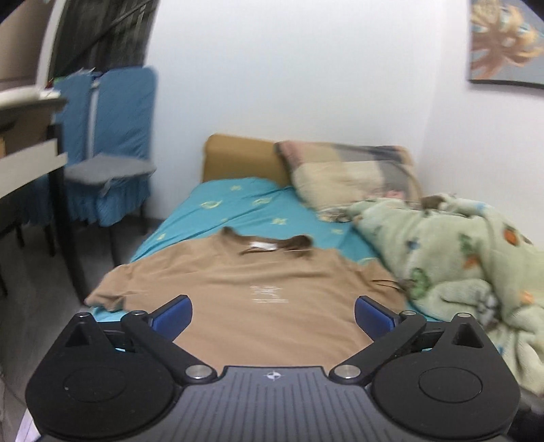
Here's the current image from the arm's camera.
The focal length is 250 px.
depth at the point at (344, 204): 92 cm
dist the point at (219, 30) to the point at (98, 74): 73 cm
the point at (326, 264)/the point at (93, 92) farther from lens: the point at (93, 92)
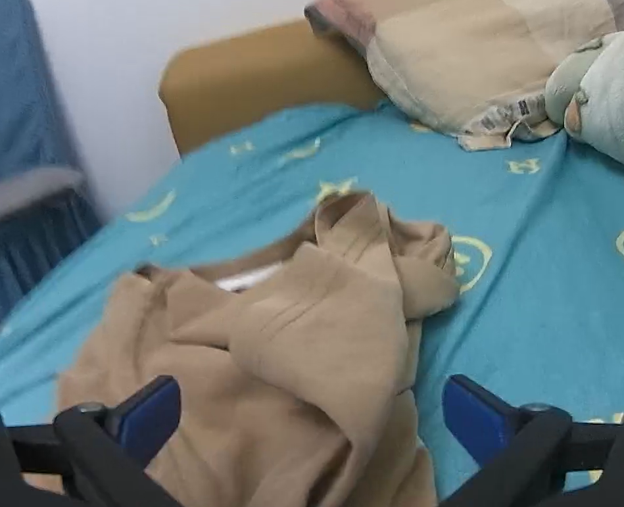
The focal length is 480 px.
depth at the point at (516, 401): 21 cm
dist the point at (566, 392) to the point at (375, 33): 58 cm
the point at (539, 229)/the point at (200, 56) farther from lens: the point at (200, 56)
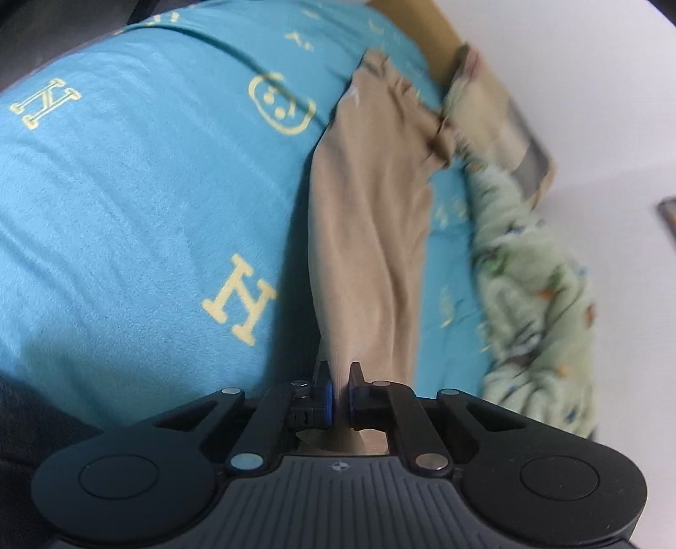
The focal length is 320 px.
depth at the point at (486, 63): 76 cm
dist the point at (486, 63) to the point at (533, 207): 61 cm
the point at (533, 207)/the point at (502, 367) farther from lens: the point at (533, 207)
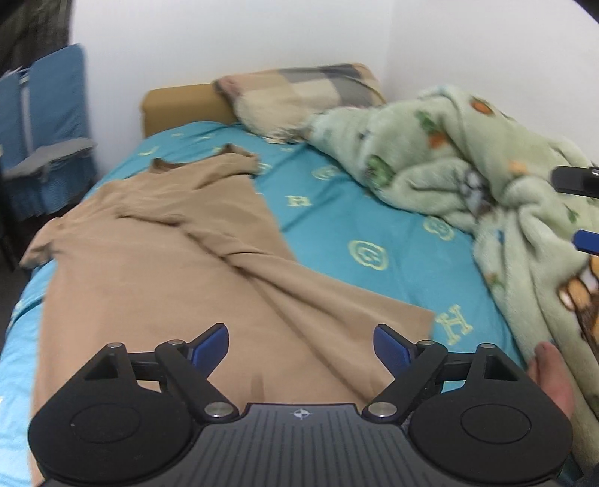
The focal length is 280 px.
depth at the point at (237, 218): 38 cm
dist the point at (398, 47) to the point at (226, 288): 132 cm
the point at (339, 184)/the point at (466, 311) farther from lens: the point at (339, 184)
